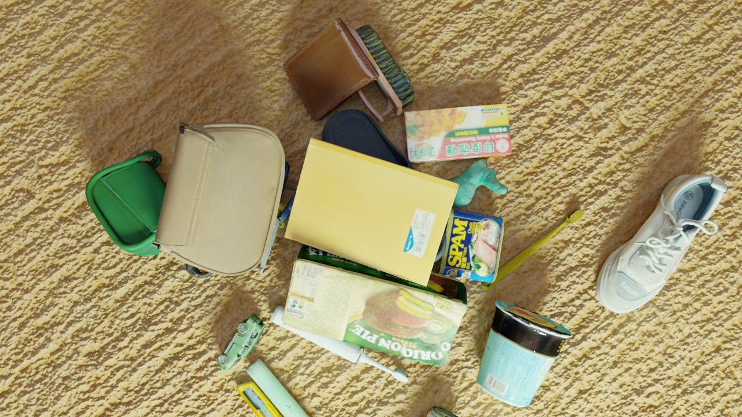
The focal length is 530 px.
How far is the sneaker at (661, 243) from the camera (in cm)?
76.5
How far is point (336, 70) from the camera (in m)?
0.757
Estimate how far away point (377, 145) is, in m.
0.702
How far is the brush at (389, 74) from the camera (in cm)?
78.6
